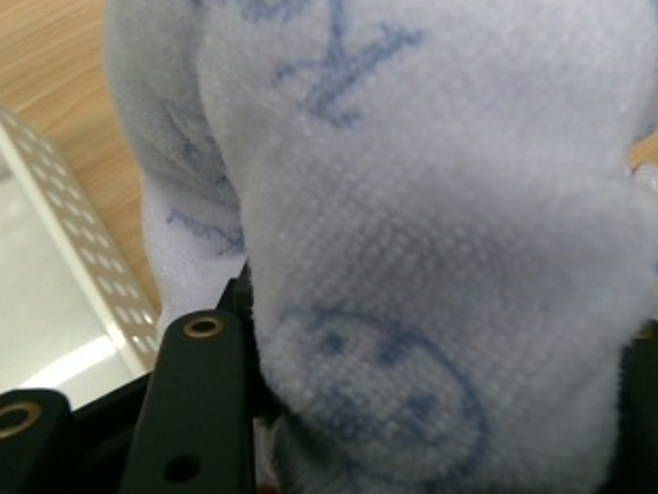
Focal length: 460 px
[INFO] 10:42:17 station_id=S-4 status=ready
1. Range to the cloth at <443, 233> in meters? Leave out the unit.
0.057
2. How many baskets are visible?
There is one basket in view.
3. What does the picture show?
A close-up of a pale, fuzzy cloth with blue printed designs at a black gripper, with a white perforated basket on a wooden surface to the left.
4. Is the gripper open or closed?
The gripper looks open, with its black parts apart on either side of the cloth.
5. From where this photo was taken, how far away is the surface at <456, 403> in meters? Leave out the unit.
0.060
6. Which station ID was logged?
The logged station ID is S-4.
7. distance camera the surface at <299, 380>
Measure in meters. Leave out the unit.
0.068
